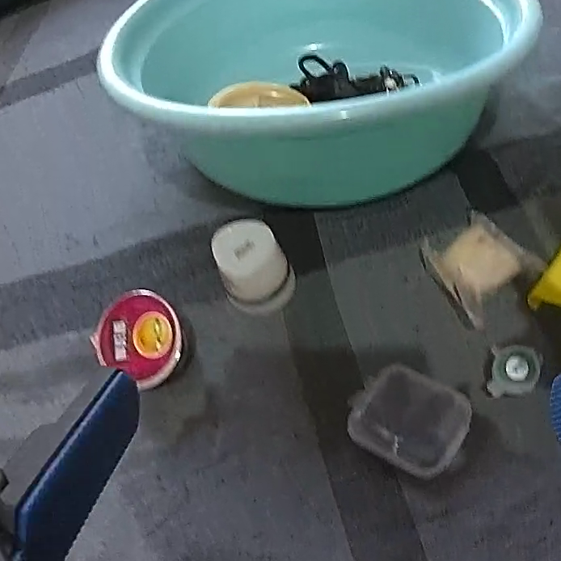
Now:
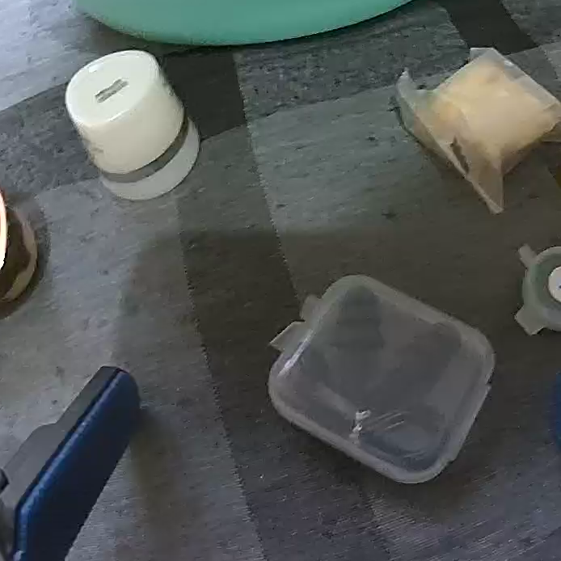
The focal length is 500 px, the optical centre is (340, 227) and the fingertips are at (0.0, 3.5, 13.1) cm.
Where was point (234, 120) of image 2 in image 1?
[317, 263]
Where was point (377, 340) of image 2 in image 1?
[407, 400]
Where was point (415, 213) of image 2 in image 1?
[431, 327]
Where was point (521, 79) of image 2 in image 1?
[500, 238]
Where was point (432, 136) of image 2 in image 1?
[442, 279]
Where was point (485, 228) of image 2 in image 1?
[472, 336]
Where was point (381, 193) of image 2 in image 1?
[411, 315]
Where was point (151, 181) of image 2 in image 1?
[267, 304]
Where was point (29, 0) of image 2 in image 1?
[141, 144]
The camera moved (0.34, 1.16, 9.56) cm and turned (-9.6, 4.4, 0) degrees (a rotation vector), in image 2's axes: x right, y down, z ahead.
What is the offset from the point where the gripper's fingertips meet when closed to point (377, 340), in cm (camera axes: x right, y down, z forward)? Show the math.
Same point in image 1: (407, 400)
Lens distortion: too large to triangulate
Estimated depth ≈ 11.6 cm
Right of the camera = (x − centre x) × depth ÷ focal length = (377 − 340) × 11.6 ÷ 500 = 0.9 cm
Down from the camera = (y − centre y) × depth ÷ focal length = (340 − 227) × 11.6 ÷ 500 = 2.6 cm
Offset = (right, down, depth) − fingertips = (0.9, 2.6, 11.6) − (0.0, 3.5, 13.1) = (0.9, -0.9, -1.5) cm
Between the fingers? maybe
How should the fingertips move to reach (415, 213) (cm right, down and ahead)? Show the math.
Same point in image 1: (431, 327)
Lens distortion: too large to triangulate
Estimated depth ≈ 13.9 cm
Right of the camera = (x − centre x) × depth ÷ focal length = (415 − 340) × 13.9 ÷ 500 = 2.1 cm
Down from the camera = (y − centre y) × depth ÷ focal length = (213 − 227) × 13.9 ÷ 500 = -0.4 cm
Offset = (right, down, depth) − fingertips = (2.1, -0.4, 13.9) − (0.0, 3.5, 13.1) = (2.1, -3.9, 0.8) cm
Between the fingers? no
